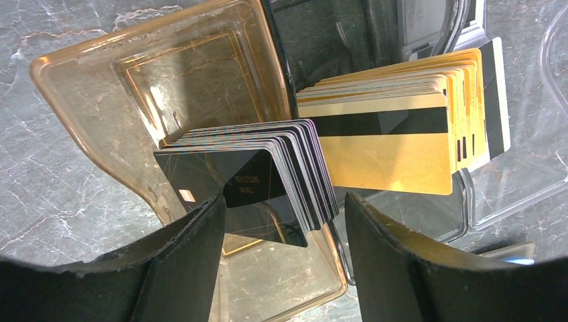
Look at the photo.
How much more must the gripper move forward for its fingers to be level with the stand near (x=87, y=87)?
4.9 cm

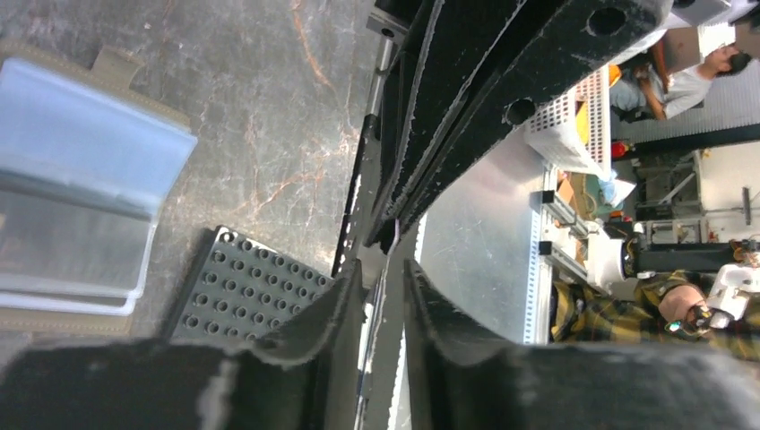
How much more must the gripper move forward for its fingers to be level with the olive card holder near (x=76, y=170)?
8.8 cm

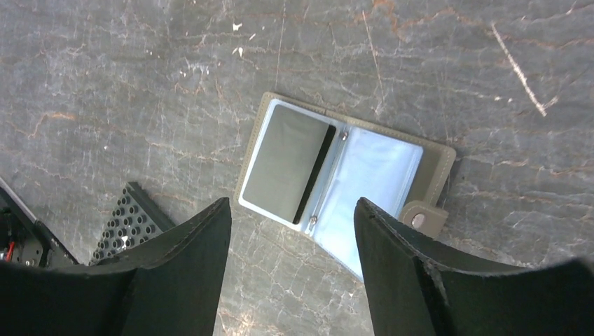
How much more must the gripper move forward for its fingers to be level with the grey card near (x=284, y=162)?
7.8 cm

